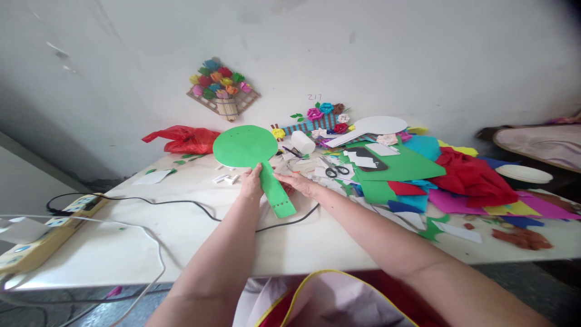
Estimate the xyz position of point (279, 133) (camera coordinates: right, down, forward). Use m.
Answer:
(-0.031, -0.189, 0.717)

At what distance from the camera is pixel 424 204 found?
0.333 m

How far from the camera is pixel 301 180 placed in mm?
322

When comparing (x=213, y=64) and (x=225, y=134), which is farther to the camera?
(x=213, y=64)

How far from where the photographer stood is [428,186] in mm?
361

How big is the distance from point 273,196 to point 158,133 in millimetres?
674

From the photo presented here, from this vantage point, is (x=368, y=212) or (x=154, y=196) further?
(x=154, y=196)

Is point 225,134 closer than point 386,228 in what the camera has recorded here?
No

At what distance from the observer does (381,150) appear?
0.517 meters

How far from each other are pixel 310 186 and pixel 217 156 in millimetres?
284

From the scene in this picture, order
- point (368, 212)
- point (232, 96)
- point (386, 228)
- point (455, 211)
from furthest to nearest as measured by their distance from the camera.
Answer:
point (232, 96), point (455, 211), point (368, 212), point (386, 228)

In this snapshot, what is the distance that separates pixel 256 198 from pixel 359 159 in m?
0.368

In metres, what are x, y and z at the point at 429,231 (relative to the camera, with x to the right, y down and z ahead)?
(0.280, 0.181, 0.276)

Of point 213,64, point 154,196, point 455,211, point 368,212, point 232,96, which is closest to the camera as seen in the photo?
point 368,212

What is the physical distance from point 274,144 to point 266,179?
0.136 metres

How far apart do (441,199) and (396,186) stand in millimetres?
92

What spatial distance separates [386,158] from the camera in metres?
0.473

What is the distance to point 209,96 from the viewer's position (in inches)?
23.30

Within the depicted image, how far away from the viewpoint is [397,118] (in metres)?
0.624

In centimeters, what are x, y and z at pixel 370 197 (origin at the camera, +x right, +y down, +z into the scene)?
(21.0, 11.8, 35.3)

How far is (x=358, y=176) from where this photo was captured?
419mm

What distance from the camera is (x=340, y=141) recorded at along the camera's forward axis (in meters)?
0.586

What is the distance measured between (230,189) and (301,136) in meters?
0.421
